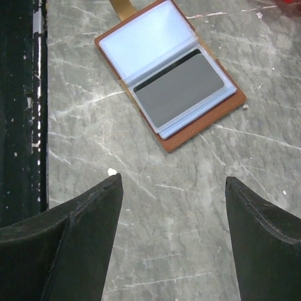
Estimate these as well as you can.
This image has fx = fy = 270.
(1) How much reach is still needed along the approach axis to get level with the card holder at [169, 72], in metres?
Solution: 0.173
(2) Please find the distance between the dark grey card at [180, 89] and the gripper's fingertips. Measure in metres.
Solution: 0.165
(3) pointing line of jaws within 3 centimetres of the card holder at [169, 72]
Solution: No.
